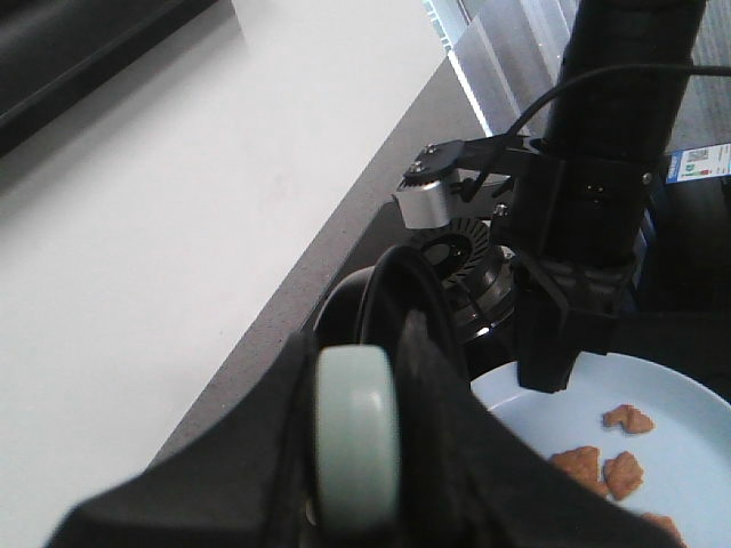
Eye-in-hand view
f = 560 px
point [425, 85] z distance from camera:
100.6 cm
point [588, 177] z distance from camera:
26.2 cm
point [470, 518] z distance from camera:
6.6 cm
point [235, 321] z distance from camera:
66.1 cm
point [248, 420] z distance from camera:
8.3 cm
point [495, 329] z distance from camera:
45.8 cm
